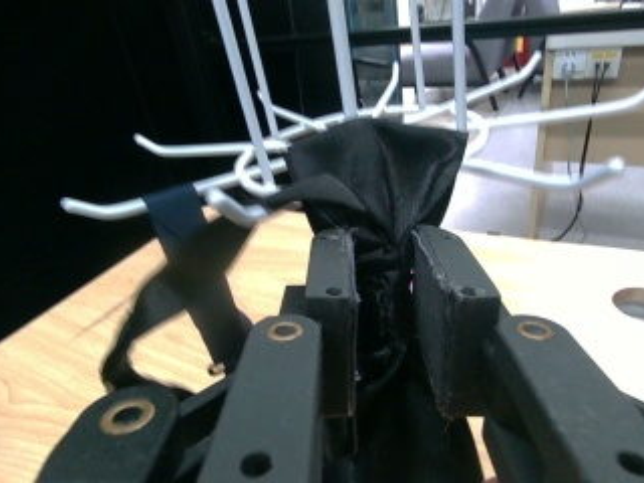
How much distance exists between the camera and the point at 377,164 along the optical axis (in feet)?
0.40

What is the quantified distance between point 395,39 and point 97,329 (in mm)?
956

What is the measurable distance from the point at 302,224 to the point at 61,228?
2.857 feet

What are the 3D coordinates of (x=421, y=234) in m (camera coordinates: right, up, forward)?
(0.023, 0.002, 0.099)

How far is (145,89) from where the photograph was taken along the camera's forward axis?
4.196 feet

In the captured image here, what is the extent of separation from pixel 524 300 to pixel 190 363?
292mm

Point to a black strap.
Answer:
[188,250]

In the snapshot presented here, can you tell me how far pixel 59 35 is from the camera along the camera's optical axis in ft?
3.54

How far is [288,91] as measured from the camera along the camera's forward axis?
1326mm

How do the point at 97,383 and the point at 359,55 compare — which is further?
the point at 359,55

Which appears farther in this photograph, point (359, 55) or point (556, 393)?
point (359, 55)

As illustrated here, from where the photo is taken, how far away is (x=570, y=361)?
0.198ft

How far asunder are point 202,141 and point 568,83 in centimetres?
113.4

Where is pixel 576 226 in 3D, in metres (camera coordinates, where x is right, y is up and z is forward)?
(0.975, 0.058, 1.609)

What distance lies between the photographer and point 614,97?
1191mm

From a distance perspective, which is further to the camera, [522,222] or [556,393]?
[522,222]

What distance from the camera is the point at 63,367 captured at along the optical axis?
1.307 ft

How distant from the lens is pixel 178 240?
0.490 feet
